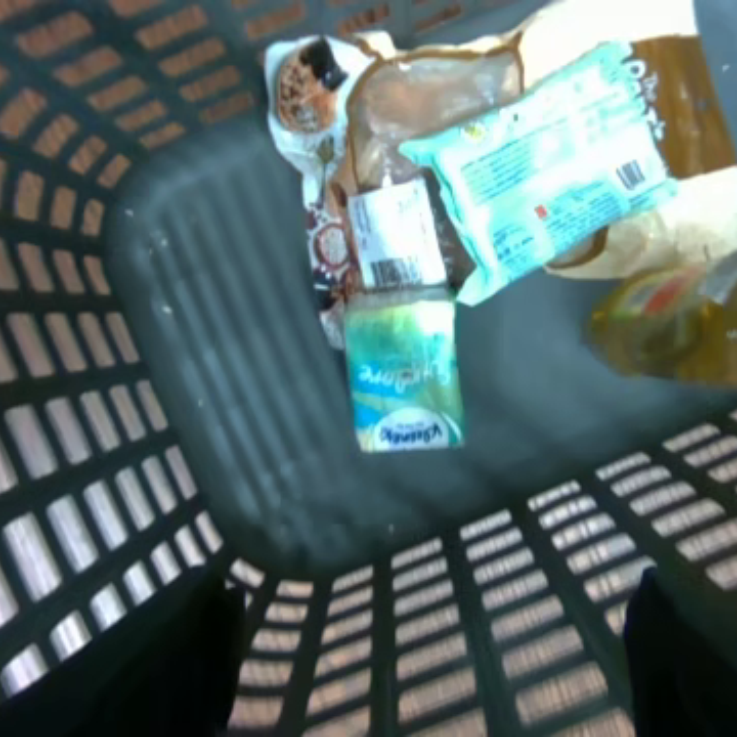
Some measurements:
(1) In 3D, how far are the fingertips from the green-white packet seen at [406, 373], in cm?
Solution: My estimate: 21.1 cm.
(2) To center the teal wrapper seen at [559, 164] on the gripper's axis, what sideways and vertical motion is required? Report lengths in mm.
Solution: In the end effector's frame, pointing the fingers straight at the teal wrapper seen at [559, 164] calls for a shift of 65 mm to the right and 24 mm up.
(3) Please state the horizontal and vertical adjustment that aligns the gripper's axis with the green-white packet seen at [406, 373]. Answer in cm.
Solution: You'd move 0.3 cm to the left and 6.3 cm down.
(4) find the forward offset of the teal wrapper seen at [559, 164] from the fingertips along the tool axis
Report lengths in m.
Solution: Still 0.233 m.
